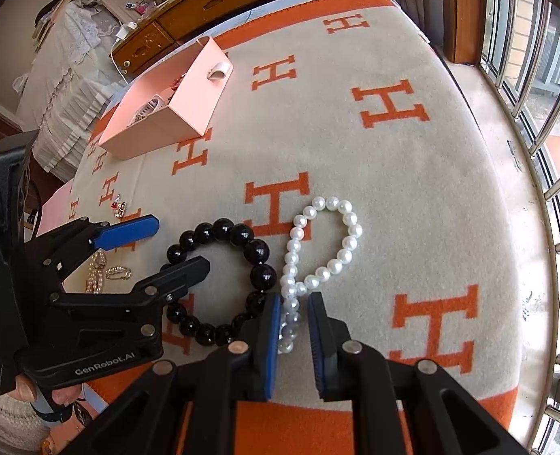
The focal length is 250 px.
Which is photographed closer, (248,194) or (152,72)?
(248,194)

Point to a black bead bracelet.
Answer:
[228,280]

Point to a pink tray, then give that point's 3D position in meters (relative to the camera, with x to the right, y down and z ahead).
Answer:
[195, 94], at (-0.080, -0.125, 0.199)

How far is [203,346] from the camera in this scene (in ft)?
0.484

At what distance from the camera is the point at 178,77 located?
284mm

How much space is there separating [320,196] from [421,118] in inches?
3.44

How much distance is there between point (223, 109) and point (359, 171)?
0.152m

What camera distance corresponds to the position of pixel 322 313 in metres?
0.098

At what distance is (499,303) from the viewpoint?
0.273 ft

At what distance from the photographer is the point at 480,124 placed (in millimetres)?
430

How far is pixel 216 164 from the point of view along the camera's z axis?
19.4cm

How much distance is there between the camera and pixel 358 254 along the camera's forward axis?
0.411 ft

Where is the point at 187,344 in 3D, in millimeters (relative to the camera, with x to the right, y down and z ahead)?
(-67, 82, 153)

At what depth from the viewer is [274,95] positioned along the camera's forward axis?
0.636ft

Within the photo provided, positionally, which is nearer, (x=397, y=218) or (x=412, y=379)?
(x=412, y=379)

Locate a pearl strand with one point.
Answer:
[96,272]

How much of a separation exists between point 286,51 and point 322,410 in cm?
30.6

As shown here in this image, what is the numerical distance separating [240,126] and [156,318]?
16.1 centimetres

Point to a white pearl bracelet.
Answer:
(325,247)

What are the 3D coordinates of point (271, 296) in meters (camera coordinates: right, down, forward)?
(-0.004, 0.032, 0.113)

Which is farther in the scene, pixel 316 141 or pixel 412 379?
pixel 316 141
